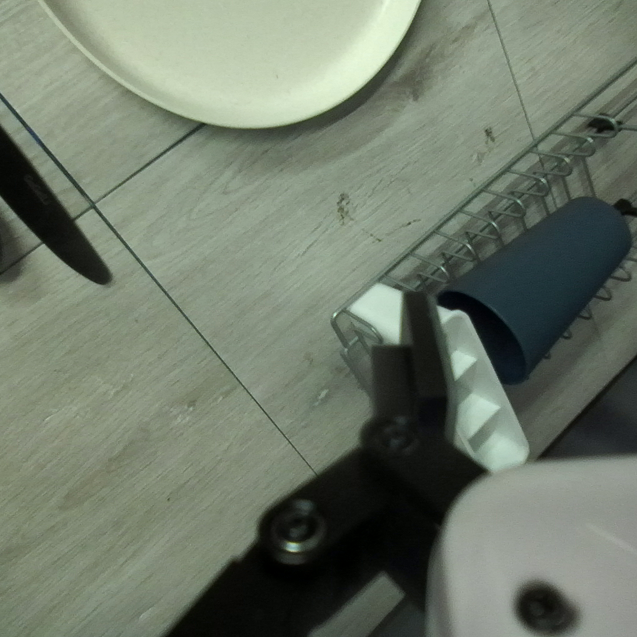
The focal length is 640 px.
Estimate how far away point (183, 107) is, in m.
0.358
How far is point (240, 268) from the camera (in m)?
0.421
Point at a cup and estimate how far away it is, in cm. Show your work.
Location: (551, 283)
Edge pixels: (514, 239), (577, 316)
Size in pixels = sqrt((577 - 514)**2 + (316 - 239)**2) = 99 px
Physical size ~ 7.3 cm
Distance from the camera = focal length * physical size / size in pixels = 640 * 7.3 / 99 = 47.2 cm
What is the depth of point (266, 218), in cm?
42.0
